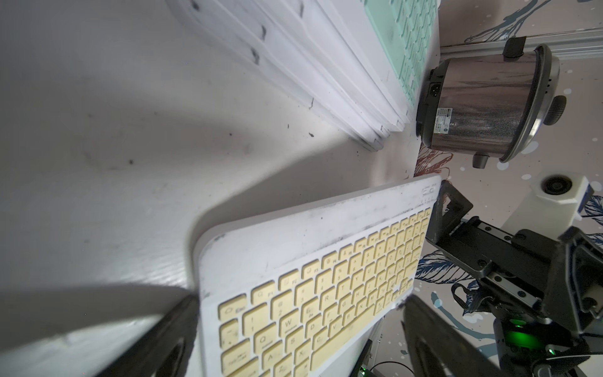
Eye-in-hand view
Estimate the left/right move needed to align the gripper with the yellow keypad at (287, 322).
=> Left: 8 mm.
How far away along the pointing direction is the yellow keypad at (287, 322) from the gripper fingertips?
=> 15 mm.
